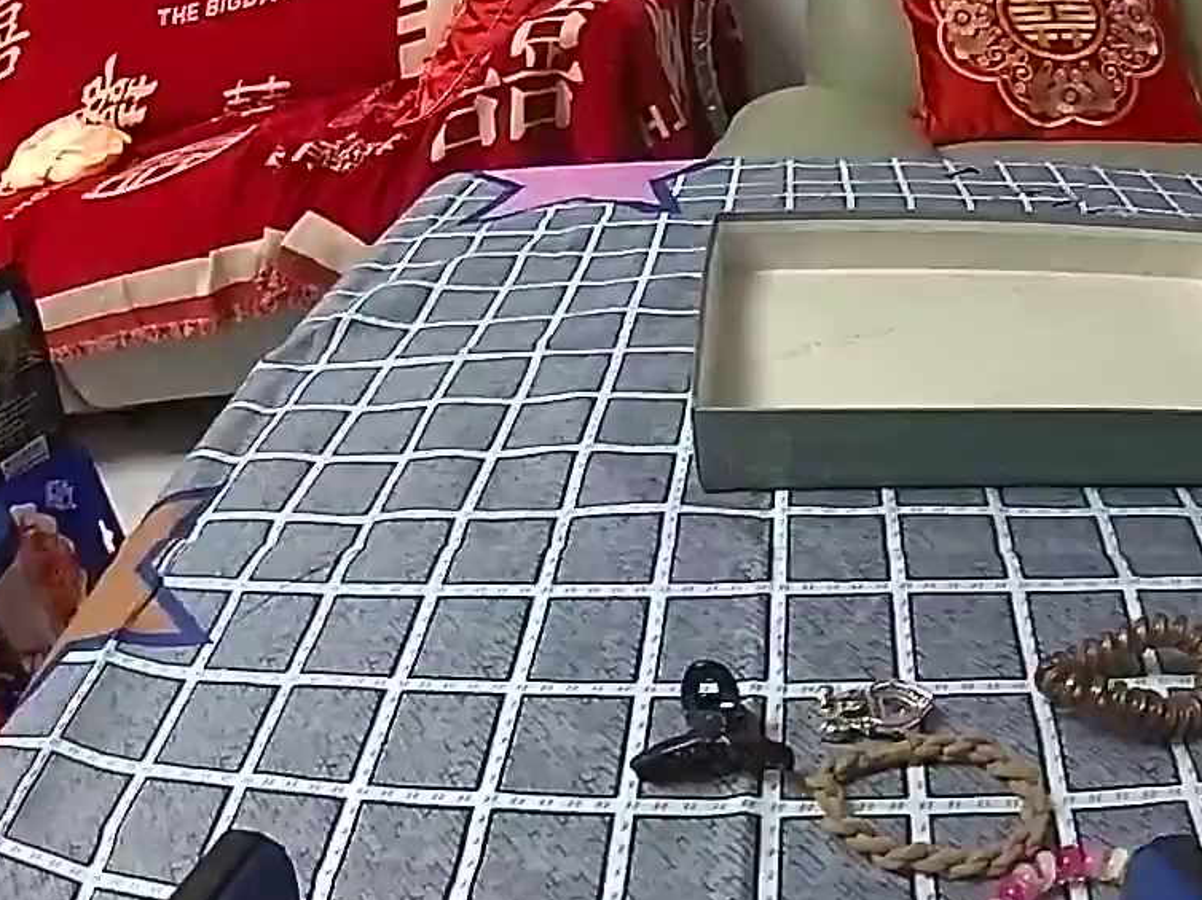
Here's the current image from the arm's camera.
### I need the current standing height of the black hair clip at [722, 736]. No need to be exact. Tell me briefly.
Its top is 2 centimeters up.

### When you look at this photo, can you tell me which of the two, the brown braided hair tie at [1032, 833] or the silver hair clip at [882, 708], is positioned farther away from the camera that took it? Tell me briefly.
The silver hair clip is more distant.

